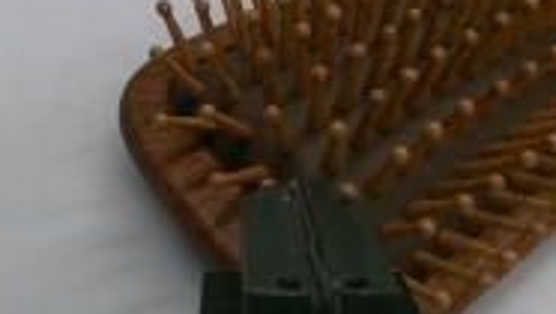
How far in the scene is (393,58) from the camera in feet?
0.45

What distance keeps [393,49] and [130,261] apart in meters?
0.07

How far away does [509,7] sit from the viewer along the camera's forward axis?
5.92 inches

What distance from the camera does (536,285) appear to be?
144 millimetres

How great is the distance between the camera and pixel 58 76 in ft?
0.52

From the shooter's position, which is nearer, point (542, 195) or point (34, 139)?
point (542, 195)

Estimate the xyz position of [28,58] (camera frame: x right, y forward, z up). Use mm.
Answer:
(-62, 159, 24)

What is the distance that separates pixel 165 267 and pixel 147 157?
0.077ft

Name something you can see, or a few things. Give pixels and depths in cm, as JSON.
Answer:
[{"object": "hairbrush", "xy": [431, 67], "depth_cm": 13.1}]

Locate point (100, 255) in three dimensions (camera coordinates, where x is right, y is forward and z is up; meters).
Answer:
(-0.037, 0.130, -0.020)

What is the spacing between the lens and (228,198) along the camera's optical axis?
0.377 feet

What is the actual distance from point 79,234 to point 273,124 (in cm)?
4.8

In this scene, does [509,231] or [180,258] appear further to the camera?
[180,258]

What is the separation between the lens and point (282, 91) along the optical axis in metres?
0.13

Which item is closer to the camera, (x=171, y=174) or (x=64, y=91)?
(x=171, y=174)

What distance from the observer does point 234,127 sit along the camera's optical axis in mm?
121

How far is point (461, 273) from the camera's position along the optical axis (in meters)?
0.10

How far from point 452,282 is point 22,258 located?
0.270 feet
